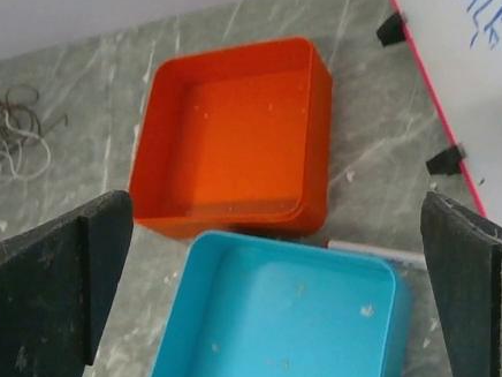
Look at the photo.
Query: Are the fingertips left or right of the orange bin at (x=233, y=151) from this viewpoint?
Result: Right.
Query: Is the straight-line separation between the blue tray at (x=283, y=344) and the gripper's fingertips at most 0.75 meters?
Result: Yes.
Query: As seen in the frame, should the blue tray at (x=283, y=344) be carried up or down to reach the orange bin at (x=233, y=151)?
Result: Up.
